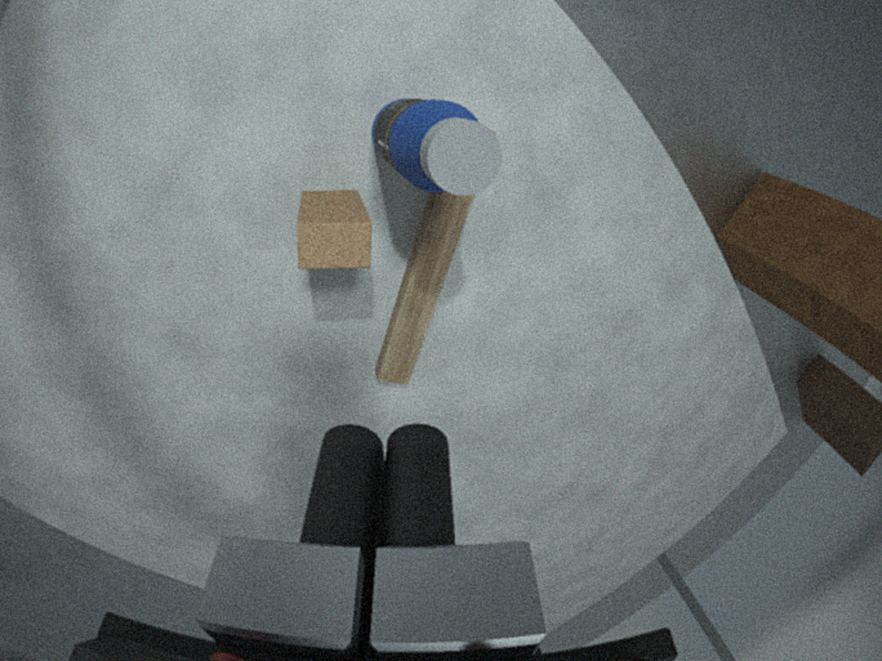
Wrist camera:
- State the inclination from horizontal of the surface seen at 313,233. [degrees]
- 0 degrees
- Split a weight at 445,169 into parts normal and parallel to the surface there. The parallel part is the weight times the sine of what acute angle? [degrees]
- 0 degrees
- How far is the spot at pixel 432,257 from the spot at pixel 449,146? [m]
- 0.137 metres
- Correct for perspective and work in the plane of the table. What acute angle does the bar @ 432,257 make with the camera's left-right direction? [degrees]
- 71 degrees
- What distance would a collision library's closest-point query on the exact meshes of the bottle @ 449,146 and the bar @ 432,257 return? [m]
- 0.006 metres
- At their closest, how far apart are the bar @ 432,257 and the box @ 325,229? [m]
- 0.042 metres
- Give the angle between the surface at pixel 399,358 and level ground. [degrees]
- 0 degrees
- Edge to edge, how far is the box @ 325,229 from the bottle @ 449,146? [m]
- 0.026 metres
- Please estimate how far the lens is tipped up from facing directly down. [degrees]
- 34 degrees
